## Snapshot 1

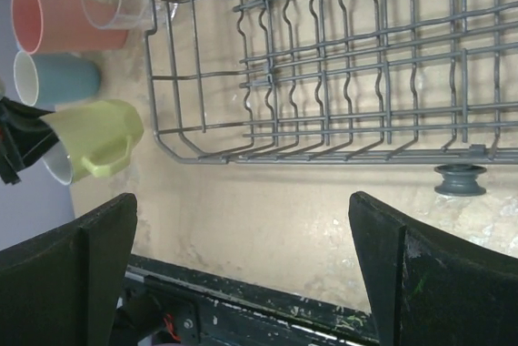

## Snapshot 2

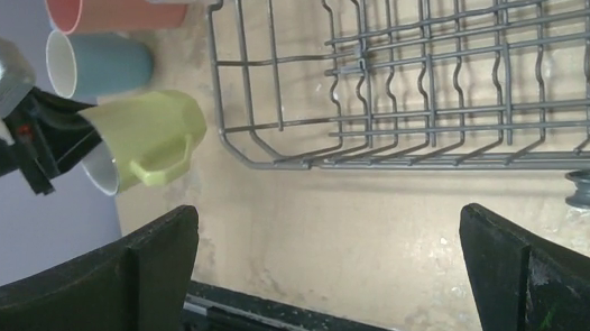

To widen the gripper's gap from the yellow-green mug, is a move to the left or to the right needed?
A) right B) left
A) right

